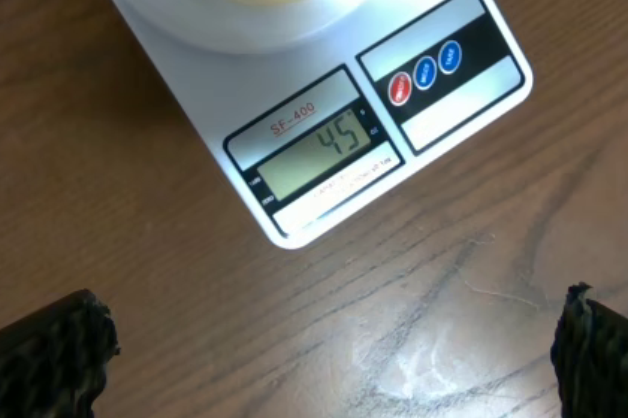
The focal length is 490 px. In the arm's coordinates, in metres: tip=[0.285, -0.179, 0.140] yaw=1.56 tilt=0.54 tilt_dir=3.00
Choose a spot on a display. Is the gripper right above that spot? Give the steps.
Display: pixel (319, 153)
Spot straight below the gripper: (311, 245)
Offset right in the image ≈ 0.002 m
Offset up in the image ≈ 0.044 m
Image right, in the arm's axes = (cos(yaw), sin(yaw)) = (cos(1.56), sin(1.56)) = (0.011, 1.000)
Image up, in the arm's axes = (-sin(yaw), cos(yaw)) = (-1.000, 0.011)
Move = offset right · image right + offset up · image up = 0.002 · (0.011, 1.000) + 0.044 · (-1.000, 0.011) = (-0.044, 0.002) m
New position = tip + move = (0.285, -0.179) + (-0.044, 0.002) = (0.241, -0.177) m
Length of the move = √((-0.044)² + 0.002²) = 0.044 m
Lined up (within 0.02 m)? 0.044 ≥ 0.02, so no
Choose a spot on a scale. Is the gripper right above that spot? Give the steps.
Scale: pixel (328, 111)
Spot straight below the gripper: (311, 245)
Offset right in the image ≈ 0.005 m
Offset up in the image ≈ 0.064 m
Image right, in the arm's axes = (cos(yaw), sin(yaw)) = (cos(1.56), sin(1.56)) = (0.011, 1.000)
Image up, in the arm's axes = (-sin(yaw), cos(yaw)) = (-1.000, 0.011)
Move = offset right · image right + offset up · image up = 0.005 · (0.011, 1.000) + 0.064 · (-1.000, 0.011) = (-0.064, 0.006) m
New position = tip + move = (0.285, -0.179) + (-0.064, 0.006) = (0.221, -0.173) m
Length of the move = √((-0.064)² + 0.006²) = 0.064 m
Lined up (within 0.02 m)? 0.064 ≥ 0.02, so no
